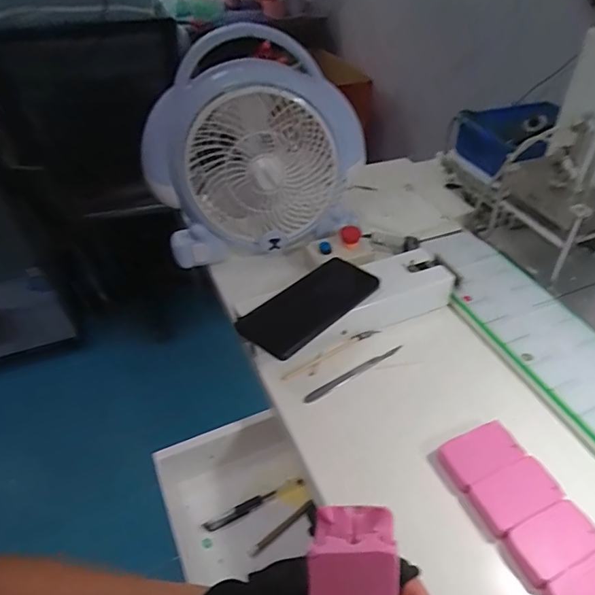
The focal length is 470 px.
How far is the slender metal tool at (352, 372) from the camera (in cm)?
51.1
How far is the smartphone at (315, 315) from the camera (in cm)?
51.4
